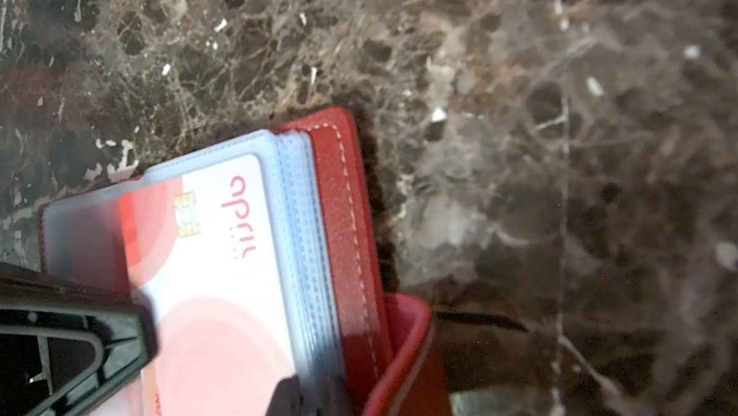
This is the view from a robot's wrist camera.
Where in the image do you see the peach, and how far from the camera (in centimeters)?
I can't find the peach in this picture.

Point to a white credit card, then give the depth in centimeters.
column 225, row 290, 10.8 cm

